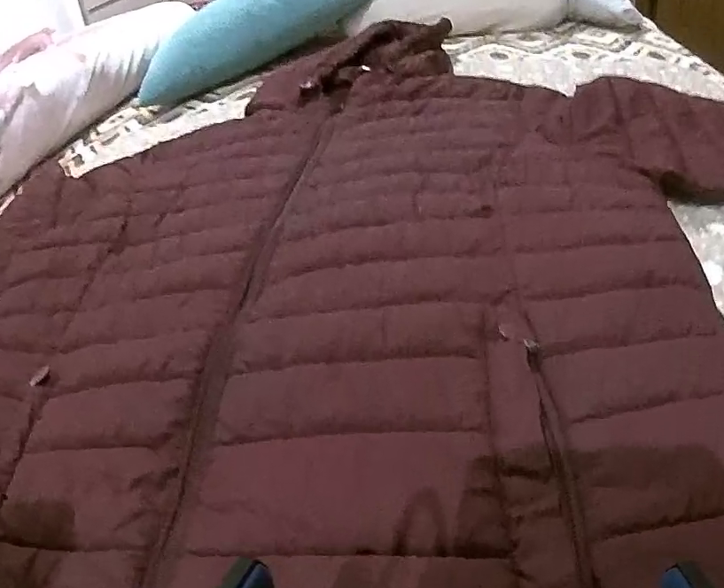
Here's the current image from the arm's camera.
Looking at this photo, is the spot at pixel (89, 338) farther from the camera than the spot at pixel (628, 325)?
Answer: Yes
Which is nearer to us in this shot, the spot at pixel (232, 377) or the spot at pixel (446, 11)? Reply in plain English.
Answer: Between the spot at pixel (232, 377) and the spot at pixel (446, 11), the lens is nearest to the spot at pixel (232, 377).
Give me the range from the camera to the long maroon quilted coat at (388, 302). Reply in plain English.
Answer: The z-distance from the camera to the long maroon quilted coat at (388, 302) is 26.7 centimeters.
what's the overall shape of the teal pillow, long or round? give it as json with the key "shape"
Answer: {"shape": "long"}
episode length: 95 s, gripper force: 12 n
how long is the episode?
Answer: 95 s
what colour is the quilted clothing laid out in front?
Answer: dark red or maroon
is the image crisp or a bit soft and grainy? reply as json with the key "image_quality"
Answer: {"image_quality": "a bit soft and grainy"}
Where along the depth axis is the teal pillow at (264, 23), counting from the camera? Reply in plain English.
Answer: From the lens, the teal pillow at (264, 23) is about 79.9 centimeters away.
